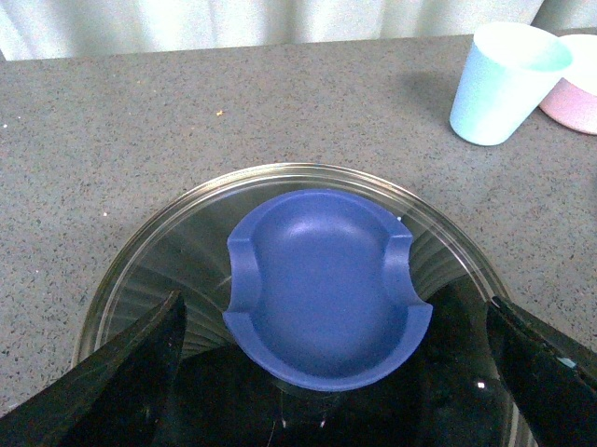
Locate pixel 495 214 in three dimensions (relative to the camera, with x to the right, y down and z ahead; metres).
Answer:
(0.158, -0.012, 0.295)

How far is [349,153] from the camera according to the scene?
1.072 feet

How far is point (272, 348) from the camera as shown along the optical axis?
0.303 ft

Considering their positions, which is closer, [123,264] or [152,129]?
[123,264]

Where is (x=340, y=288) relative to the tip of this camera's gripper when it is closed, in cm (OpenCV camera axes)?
(0.4, -0.5, 0.5)

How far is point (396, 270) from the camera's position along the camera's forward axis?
107mm

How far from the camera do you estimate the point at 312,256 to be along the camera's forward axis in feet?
0.369

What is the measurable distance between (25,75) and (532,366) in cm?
48.1

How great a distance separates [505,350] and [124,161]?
304 mm

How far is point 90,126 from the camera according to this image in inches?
13.10

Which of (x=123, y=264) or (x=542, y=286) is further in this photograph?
(x=542, y=286)

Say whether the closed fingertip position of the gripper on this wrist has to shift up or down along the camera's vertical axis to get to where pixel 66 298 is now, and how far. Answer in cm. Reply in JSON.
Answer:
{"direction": "down", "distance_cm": 2.2}

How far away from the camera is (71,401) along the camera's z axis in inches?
2.45

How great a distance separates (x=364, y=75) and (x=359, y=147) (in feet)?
0.391

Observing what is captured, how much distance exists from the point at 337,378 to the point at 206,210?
115 mm

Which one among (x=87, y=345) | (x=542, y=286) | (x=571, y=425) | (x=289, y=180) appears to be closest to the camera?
(x=571, y=425)

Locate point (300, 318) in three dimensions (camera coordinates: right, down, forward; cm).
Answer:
(0.1, 2.4, 10.0)

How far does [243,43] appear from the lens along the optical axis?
0.426 metres

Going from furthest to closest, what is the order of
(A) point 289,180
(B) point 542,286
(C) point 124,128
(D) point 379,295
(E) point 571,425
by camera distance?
1. (C) point 124,128
2. (B) point 542,286
3. (A) point 289,180
4. (D) point 379,295
5. (E) point 571,425

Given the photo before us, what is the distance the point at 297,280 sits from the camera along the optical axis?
10.7 centimetres

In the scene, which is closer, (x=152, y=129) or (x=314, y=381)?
(x=314, y=381)

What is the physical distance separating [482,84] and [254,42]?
0.258 meters

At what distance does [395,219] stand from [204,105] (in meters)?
0.295

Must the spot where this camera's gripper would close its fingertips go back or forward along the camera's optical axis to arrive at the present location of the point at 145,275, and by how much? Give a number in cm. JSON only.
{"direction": "forward", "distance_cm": 6.2}

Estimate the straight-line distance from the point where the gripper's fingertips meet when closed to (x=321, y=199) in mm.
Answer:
35

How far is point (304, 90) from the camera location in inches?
14.98

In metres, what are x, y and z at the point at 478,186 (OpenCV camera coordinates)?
(0.152, -0.036, 0.313)
